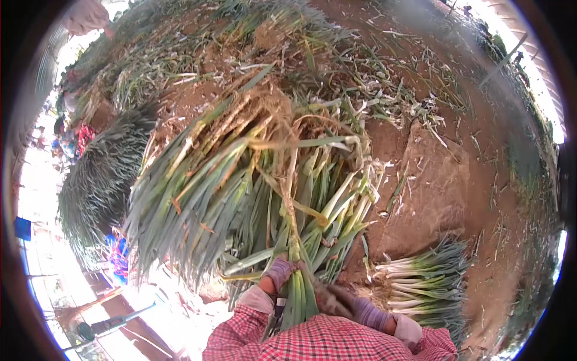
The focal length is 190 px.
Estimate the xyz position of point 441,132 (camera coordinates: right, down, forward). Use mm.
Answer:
(1617, -563, 1431)

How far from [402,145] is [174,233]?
5.642 feet

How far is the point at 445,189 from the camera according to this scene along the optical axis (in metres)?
1.297

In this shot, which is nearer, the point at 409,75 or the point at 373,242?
the point at 373,242

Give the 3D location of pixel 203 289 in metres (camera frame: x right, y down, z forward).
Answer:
(-0.700, 0.833, 1.190)

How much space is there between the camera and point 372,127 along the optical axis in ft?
4.724

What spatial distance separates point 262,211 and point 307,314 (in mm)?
417

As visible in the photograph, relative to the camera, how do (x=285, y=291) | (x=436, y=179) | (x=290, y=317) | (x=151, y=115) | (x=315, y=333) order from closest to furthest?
(x=315, y=333) → (x=290, y=317) → (x=285, y=291) → (x=436, y=179) → (x=151, y=115)

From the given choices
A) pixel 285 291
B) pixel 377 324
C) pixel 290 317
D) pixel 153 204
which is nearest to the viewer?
pixel 377 324

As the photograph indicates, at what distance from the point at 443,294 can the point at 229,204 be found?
152.4cm

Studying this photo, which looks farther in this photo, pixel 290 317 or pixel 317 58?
pixel 317 58

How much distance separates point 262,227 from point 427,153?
64.16 inches

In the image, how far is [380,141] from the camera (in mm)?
1423

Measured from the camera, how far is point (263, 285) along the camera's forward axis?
0.397 m

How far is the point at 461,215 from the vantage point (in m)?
1.214

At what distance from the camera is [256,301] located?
0.337 meters

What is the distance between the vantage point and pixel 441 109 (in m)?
1.497

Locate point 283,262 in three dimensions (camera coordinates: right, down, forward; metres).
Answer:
(-0.020, 0.200, 0.451)

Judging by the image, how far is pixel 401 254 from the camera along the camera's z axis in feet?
3.955

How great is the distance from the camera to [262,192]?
71.1 cm

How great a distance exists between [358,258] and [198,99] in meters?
2.044

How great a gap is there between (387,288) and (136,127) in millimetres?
2779

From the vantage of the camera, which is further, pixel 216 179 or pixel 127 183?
pixel 127 183
